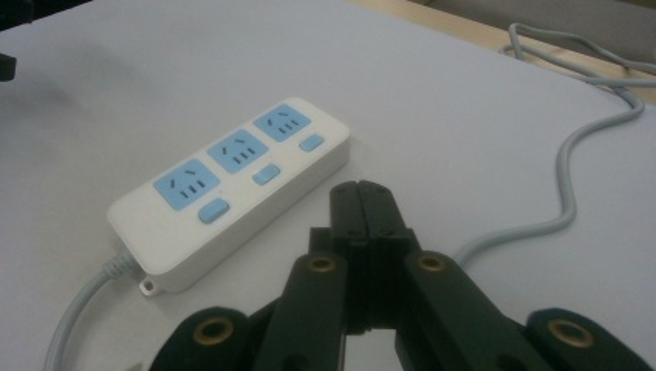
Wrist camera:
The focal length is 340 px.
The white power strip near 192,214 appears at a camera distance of 20.8cm.
